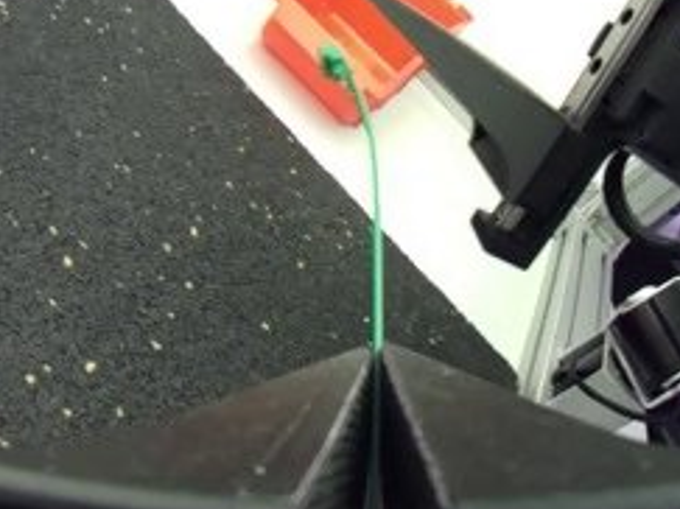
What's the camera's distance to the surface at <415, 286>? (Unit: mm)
502 mm.
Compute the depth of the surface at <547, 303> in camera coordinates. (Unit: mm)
633 mm.
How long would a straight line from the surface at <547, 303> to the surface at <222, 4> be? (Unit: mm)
453 mm.
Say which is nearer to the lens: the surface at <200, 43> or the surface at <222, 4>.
The surface at <200, 43>.
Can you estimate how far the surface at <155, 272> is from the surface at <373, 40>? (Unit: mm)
491 mm.
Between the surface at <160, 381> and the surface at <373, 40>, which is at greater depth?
The surface at <373, 40>.
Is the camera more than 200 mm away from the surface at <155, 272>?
Yes.
